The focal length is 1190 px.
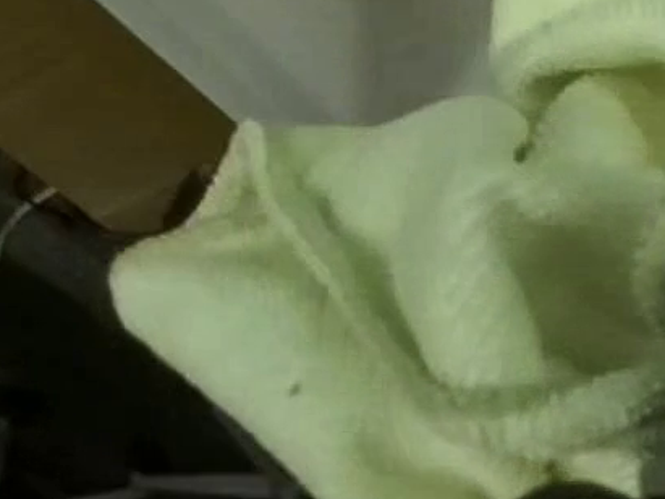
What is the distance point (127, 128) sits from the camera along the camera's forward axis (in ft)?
3.031

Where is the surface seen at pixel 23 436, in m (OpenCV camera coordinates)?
(-0.662, 0.413, 2.794)

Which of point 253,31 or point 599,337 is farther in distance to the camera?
point 253,31

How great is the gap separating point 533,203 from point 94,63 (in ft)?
2.432

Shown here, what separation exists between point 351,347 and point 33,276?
87.83 inches

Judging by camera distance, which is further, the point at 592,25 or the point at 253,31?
the point at 253,31

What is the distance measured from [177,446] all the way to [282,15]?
251.3 cm

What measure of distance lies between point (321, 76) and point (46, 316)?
2101 mm

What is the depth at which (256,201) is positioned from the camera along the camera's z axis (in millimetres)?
180

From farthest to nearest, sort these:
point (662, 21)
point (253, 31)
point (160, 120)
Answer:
point (160, 120) > point (253, 31) > point (662, 21)

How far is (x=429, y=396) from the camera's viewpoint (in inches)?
6.63

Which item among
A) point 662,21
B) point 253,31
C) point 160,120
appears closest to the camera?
point 662,21

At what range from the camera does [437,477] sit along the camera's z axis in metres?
0.171

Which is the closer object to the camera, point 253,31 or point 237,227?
point 237,227

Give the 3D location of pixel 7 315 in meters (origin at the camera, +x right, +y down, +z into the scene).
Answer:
(-0.603, 0.127, 2.433)

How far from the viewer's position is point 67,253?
2290 millimetres

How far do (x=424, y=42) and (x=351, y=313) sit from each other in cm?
29.8

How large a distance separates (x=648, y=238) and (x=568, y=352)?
21 mm

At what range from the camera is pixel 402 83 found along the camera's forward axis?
17.84 inches

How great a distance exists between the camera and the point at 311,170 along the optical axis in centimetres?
17.8

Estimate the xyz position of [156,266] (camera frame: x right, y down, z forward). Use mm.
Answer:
(-25, 3, 182)

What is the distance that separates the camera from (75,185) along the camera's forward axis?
0.976 metres

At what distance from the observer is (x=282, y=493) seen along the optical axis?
2.656 metres
